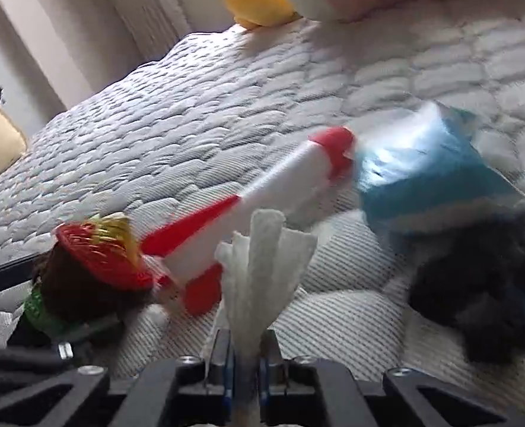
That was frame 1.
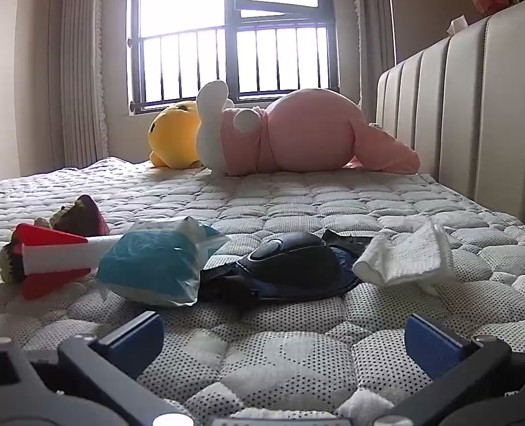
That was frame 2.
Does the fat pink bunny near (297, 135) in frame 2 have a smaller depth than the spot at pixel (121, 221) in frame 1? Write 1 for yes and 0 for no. 0
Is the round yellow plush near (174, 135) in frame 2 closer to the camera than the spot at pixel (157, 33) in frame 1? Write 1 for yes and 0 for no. 1
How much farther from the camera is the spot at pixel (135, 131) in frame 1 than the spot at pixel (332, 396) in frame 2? 57.3cm
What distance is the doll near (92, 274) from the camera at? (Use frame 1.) 25.4cm
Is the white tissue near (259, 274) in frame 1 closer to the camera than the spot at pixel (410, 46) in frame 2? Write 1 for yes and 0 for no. 1
